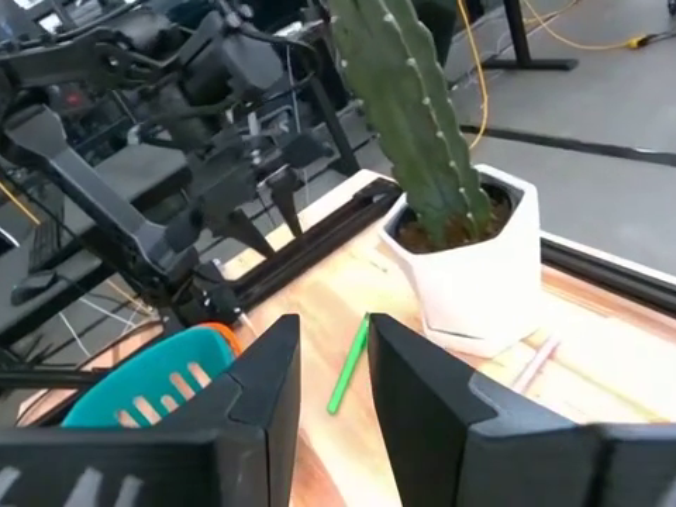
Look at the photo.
How far do the arm's fingertips sit from the cactus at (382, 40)? Roughly is fine. Say it as you would aloud.
Twenty-six centimetres
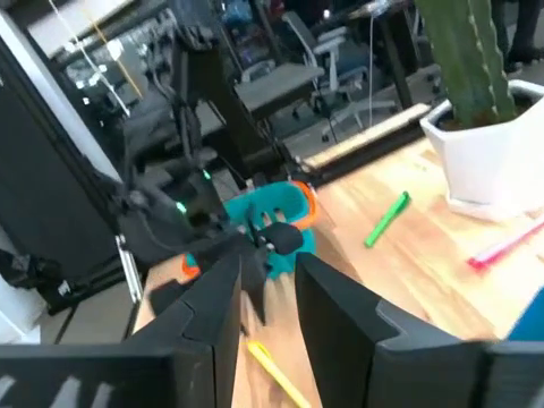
How far do the arm's fingertips sit from the cactus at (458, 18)? Roughly is fine. Say it as you would aloud.
Forty-four centimetres
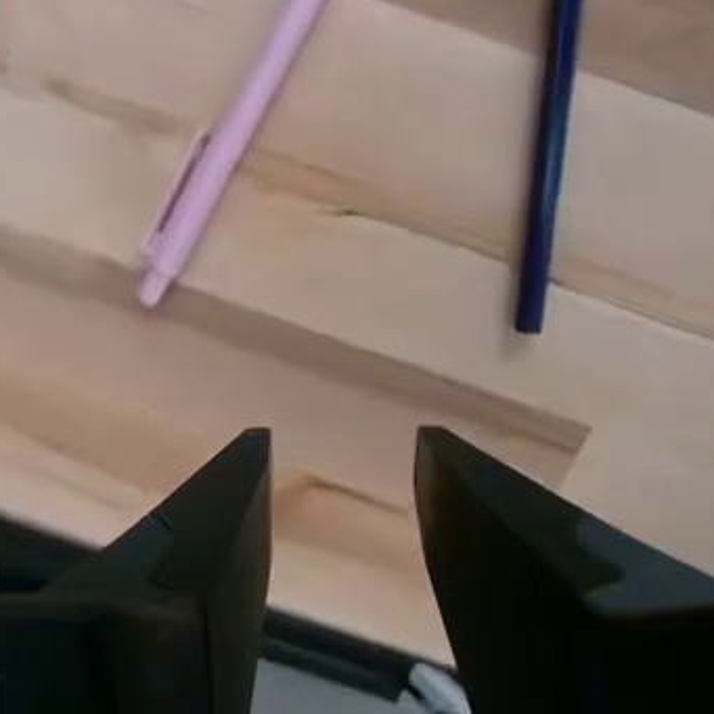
How far do the arm's fingertips sit from the dark pencil? Roughly is fine. Say it as you would aloud.
Eleven centimetres
